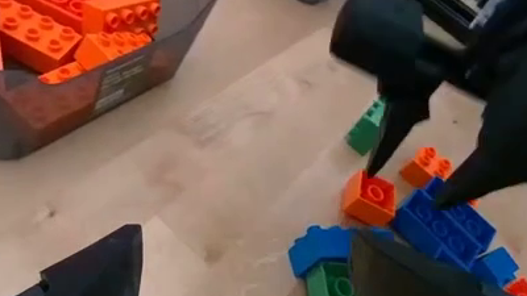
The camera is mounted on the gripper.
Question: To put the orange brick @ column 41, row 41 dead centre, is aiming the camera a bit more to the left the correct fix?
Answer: yes

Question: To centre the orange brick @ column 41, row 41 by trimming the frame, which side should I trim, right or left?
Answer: right

